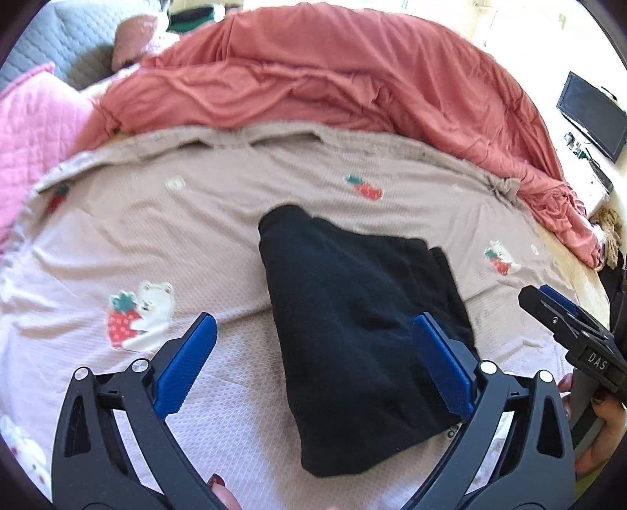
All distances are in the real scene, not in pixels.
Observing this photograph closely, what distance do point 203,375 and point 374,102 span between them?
2.062ft

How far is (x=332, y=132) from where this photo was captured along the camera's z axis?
47.1 cm

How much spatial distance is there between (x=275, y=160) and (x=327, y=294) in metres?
0.299

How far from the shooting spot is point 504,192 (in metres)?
0.549

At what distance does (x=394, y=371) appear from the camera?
161 mm

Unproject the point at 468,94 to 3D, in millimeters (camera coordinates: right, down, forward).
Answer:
(475, -475, 508)

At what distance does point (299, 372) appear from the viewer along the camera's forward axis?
0.516 ft

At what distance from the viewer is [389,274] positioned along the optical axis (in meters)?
0.242

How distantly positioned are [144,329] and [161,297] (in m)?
0.042

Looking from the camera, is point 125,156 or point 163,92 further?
point 163,92

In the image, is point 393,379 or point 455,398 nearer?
point 455,398

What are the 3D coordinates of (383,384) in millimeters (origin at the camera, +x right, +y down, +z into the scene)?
(51, 97, 151)

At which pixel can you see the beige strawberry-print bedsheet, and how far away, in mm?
[165, 228], 275 mm

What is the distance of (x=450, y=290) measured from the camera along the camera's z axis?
241mm

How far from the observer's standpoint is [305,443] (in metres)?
0.133

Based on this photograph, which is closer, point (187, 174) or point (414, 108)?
point (187, 174)

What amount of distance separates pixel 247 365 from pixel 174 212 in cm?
22.5

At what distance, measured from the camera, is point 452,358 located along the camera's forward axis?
0.073 m
